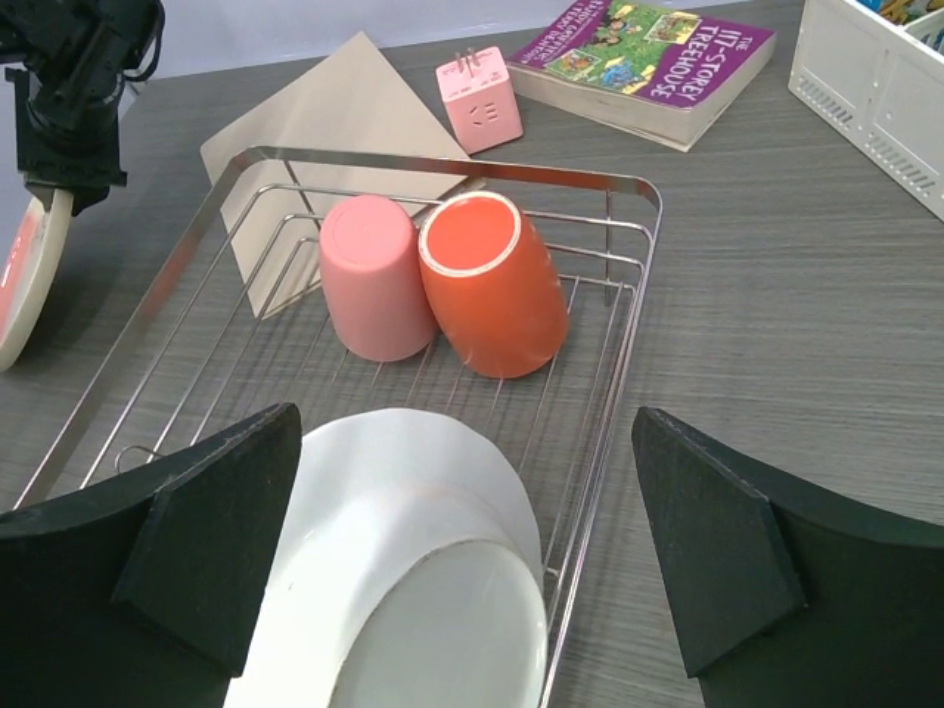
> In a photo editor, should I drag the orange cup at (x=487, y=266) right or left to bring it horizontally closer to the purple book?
right
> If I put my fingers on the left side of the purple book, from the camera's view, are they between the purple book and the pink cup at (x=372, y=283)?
yes
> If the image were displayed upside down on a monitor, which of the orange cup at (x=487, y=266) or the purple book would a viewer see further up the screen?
the orange cup
